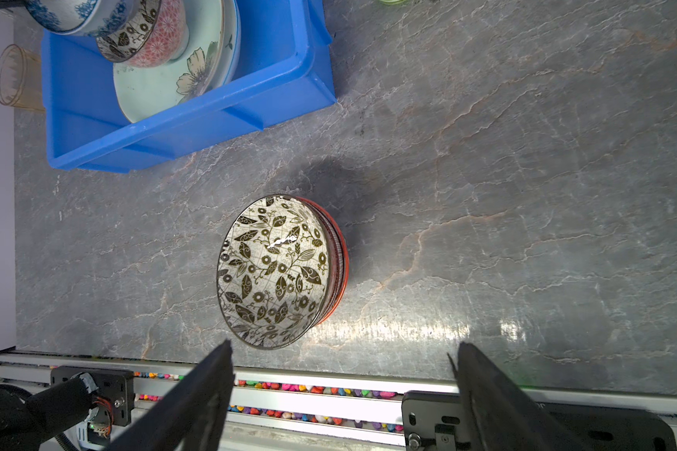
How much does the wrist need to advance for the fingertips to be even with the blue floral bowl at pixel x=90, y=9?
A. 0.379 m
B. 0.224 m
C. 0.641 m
B.
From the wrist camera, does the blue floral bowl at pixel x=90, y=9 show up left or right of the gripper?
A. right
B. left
B.
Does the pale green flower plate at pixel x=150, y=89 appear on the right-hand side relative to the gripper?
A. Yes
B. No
B.
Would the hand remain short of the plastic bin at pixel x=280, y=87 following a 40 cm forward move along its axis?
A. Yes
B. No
B.
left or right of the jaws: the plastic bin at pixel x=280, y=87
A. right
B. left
B.
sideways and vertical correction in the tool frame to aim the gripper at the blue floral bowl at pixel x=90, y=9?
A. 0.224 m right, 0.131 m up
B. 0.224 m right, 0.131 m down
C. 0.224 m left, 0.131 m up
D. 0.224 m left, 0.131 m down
C.
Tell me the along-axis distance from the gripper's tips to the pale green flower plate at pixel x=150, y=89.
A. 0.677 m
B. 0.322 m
B.
